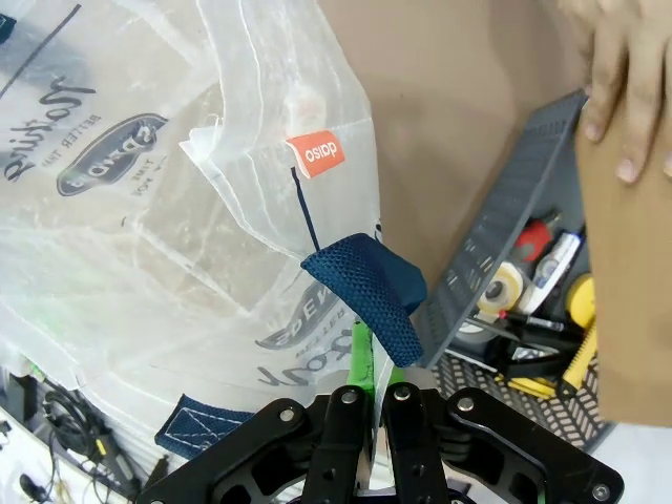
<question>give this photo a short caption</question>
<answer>robot gripper holding a translucent bag by its strap</answer>
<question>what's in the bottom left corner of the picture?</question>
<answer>a tangle of black cables</answer>
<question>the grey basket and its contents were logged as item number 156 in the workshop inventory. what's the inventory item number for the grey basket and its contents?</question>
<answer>the grey basket and its contents are item number 156.</answer>
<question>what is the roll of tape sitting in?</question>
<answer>a grey plastic basket</answer>
<question>Range to the handle at pixel (368, 289)?</question>
<answer>4.8 inches</answer>
